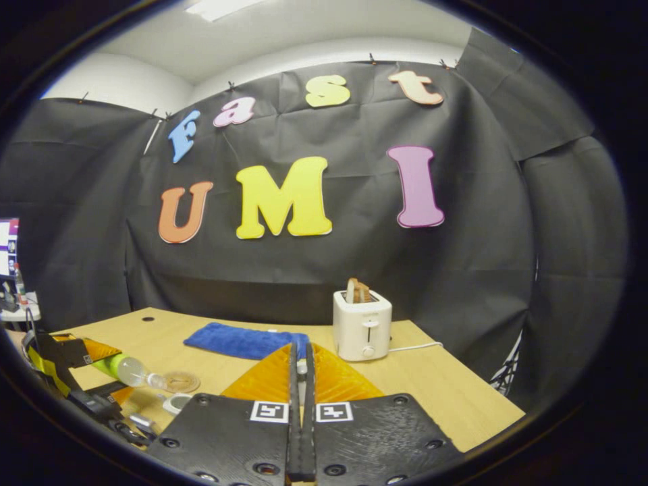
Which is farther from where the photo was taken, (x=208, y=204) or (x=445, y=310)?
(x=208, y=204)

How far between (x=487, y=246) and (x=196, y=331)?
97.9 cm

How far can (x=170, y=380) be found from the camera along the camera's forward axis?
0.287m

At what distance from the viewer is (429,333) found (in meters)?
0.643

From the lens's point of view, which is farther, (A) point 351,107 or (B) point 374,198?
(A) point 351,107

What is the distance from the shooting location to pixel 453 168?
613 mm

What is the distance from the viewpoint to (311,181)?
713 mm

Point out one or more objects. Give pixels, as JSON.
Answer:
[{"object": "monitor", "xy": [3, 247]}, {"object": "teapot lid", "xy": [301, 368]}, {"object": "tilted bottle", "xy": [126, 368]}]

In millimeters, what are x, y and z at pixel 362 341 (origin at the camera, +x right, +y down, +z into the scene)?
(90, 239, 436)

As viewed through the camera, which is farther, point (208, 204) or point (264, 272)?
point (208, 204)

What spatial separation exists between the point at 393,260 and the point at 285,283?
353 millimetres

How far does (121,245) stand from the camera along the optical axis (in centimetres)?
80.3

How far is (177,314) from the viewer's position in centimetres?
74.1

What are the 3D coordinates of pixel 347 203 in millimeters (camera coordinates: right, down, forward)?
(74, -140, 682)

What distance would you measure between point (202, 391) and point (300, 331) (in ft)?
1.320

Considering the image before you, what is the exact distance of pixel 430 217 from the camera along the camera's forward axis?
623mm

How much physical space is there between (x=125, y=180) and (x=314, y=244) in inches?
45.12

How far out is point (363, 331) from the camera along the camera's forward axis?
435mm
